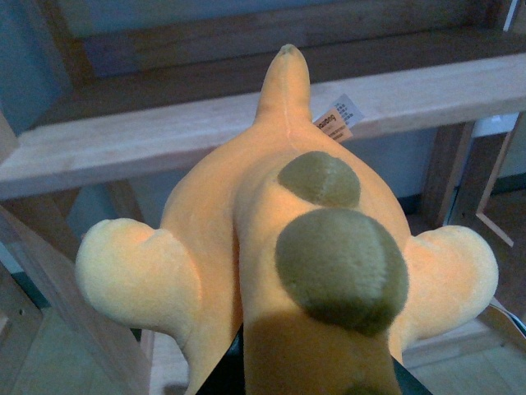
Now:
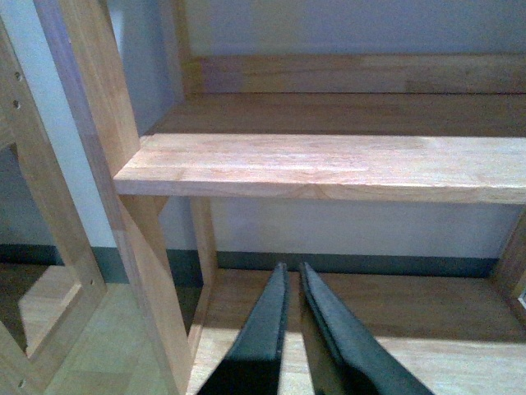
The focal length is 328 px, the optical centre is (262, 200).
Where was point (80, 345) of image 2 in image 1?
[20, 383]
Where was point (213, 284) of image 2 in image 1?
hidden
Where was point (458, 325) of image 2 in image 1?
hidden
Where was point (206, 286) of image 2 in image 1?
hidden
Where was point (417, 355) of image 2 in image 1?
hidden
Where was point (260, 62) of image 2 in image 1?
[150, 35]
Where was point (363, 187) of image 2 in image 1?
hidden
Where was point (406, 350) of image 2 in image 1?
hidden
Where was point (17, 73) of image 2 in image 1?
out of view
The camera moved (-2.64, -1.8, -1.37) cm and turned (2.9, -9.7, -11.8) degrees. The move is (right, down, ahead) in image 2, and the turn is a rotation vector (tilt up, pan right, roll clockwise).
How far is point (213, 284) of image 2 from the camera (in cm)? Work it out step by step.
Same point in image 1: hidden, so can't triangulate
Depth by eye ≈ 71.1 cm
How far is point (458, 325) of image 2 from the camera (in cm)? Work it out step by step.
Same point in image 1: hidden, so can't triangulate
Depth by eye ≈ 62.0 cm
